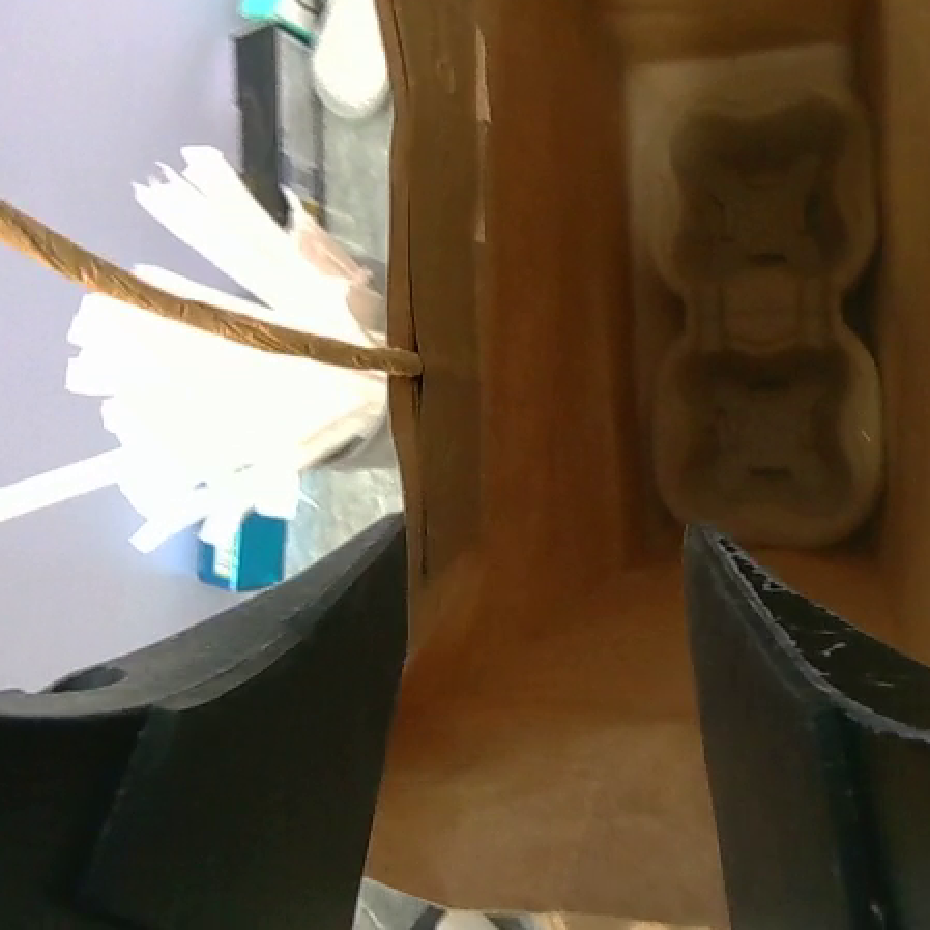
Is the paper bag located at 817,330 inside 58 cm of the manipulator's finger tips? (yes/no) Yes.
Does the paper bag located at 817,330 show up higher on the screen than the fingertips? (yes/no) Yes.
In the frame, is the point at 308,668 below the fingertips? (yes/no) Yes.
